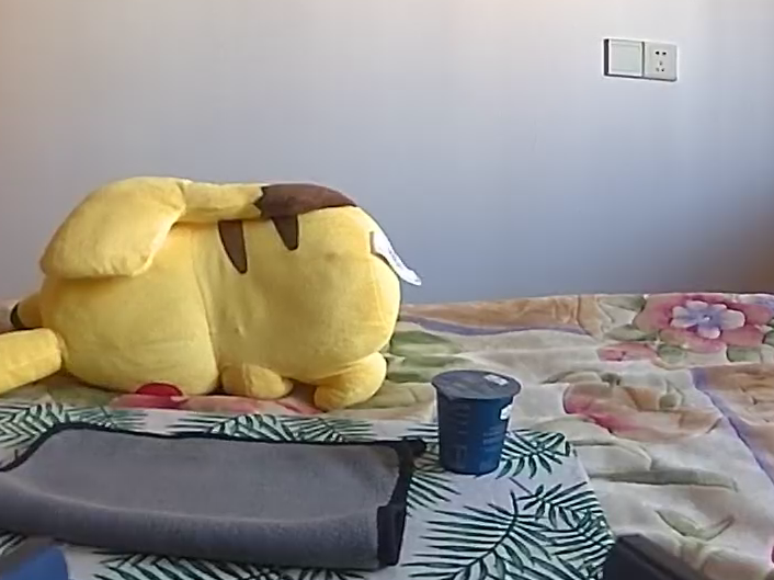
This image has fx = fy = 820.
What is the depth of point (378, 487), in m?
0.555
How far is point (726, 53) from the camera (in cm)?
158.0
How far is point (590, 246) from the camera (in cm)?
174.5
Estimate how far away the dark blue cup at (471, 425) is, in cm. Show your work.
Actual span: about 7.9 cm
Opposite edges: (465, 474), (478, 371)
Span in the image = sqrt((478 - 465)^2 + (474 - 371)^2) = 104 px
Distance from the camera = focal length * actual span / span in the image = 820 * 7.9 / 104 = 62.3 cm
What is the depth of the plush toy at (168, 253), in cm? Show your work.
Actual span: about 21.1 cm
Opposite edges: (165, 382), (170, 179)
Span in the image = sqrt((170 - 165)^2 + (382 - 179)^2) = 203 px
Distance from the camera = focal length * actual span / span in the image = 820 * 21.1 / 203 = 85.2 cm
